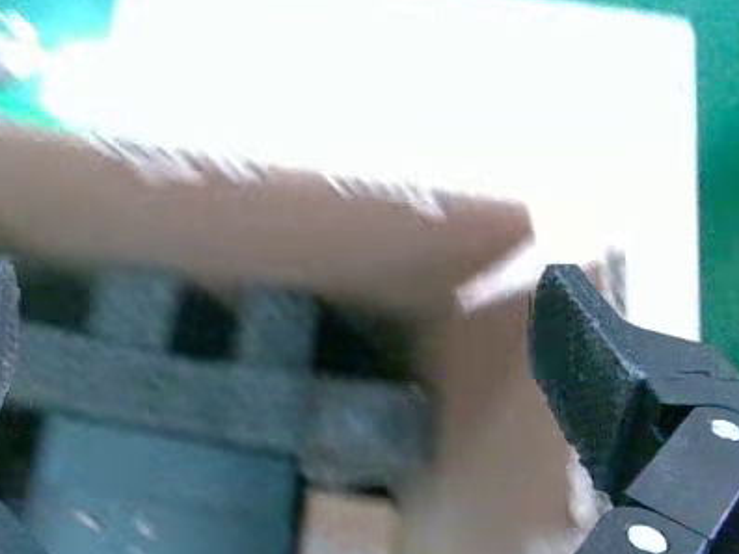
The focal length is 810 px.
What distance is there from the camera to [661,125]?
1.849 ft

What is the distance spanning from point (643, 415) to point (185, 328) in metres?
0.325

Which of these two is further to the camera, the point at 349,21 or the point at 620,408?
the point at 349,21

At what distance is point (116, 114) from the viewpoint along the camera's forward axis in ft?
1.601

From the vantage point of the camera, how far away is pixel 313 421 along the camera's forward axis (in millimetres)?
417

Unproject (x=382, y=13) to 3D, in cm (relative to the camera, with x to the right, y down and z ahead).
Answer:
(0.7, -17.3, 53.4)

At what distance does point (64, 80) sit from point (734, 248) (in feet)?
1.456

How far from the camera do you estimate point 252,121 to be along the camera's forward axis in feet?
1.663

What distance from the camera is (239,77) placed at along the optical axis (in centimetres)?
50.9

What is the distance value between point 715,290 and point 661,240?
0.154 ft

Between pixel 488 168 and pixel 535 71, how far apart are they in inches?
2.91

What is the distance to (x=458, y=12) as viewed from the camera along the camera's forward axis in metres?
0.545

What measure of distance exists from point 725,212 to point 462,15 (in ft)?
0.698

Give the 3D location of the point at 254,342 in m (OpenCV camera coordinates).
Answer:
(-0.062, 0.035, 0.425)

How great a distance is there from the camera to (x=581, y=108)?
1.815 feet

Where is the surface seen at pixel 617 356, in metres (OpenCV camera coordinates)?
(0.035, 0.011, 0.126)

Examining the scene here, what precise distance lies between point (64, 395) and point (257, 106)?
8.67 inches

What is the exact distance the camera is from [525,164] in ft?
1.776

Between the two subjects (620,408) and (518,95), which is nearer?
(620,408)

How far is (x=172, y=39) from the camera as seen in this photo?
503 mm
